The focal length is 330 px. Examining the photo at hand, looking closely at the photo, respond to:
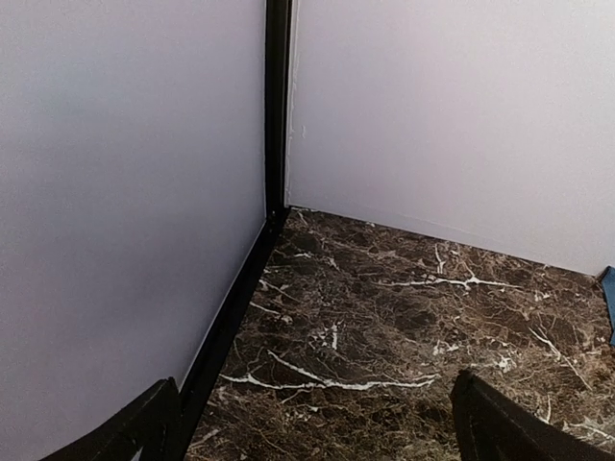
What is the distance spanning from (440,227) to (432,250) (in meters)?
0.049

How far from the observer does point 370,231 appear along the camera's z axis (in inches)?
23.42

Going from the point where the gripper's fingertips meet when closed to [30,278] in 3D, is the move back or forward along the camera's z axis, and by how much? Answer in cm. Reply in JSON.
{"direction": "forward", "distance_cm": 5.2}

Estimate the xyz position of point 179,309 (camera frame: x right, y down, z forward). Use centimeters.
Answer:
(-14.2, 9.3, 35.6)

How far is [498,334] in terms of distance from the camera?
17.35 inches

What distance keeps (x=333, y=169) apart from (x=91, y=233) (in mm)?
442

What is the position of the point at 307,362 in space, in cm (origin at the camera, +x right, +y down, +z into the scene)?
(0.7, 17.6, 41.1)

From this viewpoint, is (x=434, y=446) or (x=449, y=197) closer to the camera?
(x=434, y=446)

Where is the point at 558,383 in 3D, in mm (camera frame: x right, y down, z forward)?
(403, 244, 370)

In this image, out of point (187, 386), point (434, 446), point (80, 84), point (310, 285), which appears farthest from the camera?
point (310, 285)

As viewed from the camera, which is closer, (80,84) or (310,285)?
(80,84)

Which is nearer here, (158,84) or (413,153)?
(158,84)

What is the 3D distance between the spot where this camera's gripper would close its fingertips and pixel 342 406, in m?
0.325

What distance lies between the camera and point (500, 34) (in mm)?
348

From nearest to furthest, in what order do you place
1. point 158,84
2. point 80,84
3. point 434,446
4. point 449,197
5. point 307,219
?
point 80,84, point 158,84, point 434,446, point 449,197, point 307,219

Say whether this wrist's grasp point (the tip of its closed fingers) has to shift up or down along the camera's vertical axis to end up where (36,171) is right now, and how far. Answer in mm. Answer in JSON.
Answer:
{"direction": "up", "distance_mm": 86}

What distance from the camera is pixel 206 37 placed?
10.83 inches

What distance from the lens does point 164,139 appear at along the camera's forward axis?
0.862ft

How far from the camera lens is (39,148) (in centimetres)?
13.7

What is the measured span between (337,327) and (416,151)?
303mm

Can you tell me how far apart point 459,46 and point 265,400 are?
0.541 m

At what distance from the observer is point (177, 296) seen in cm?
34.6

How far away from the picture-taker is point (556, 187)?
1.503ft

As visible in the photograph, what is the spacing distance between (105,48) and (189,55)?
0.110m

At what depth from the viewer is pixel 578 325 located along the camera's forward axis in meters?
0.444

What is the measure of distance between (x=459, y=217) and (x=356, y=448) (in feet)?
1.398

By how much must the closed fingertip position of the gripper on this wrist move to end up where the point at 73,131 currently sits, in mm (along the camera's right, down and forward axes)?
(-140, -113, 66)
